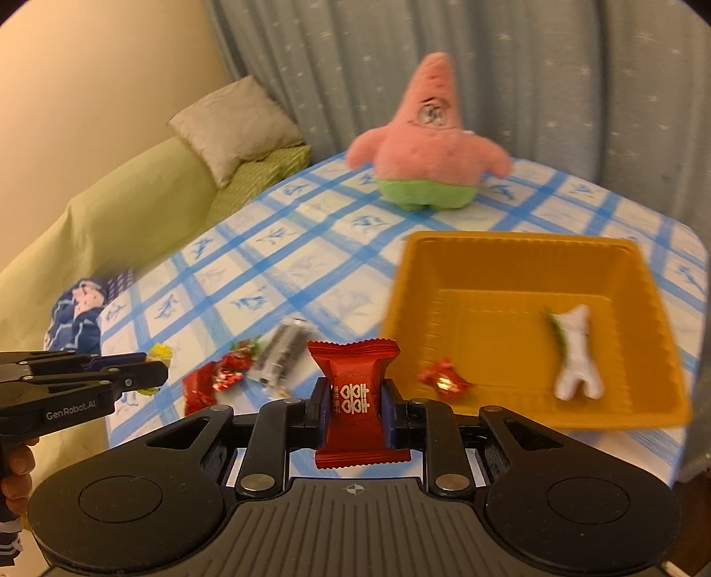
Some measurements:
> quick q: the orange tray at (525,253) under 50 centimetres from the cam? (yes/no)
Yes
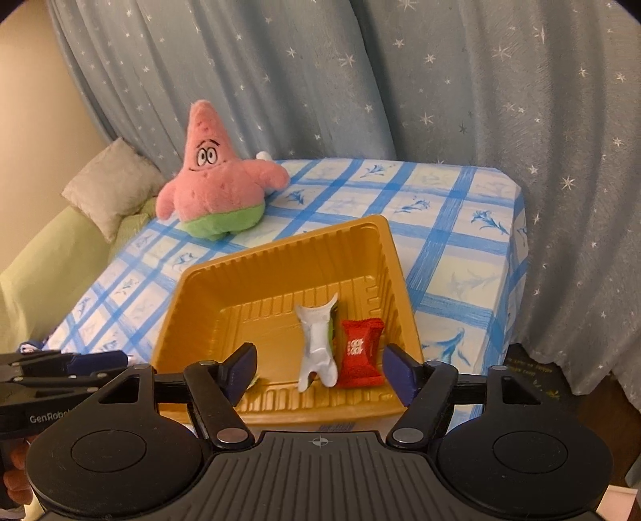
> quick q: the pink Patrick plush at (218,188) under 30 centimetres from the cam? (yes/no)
No
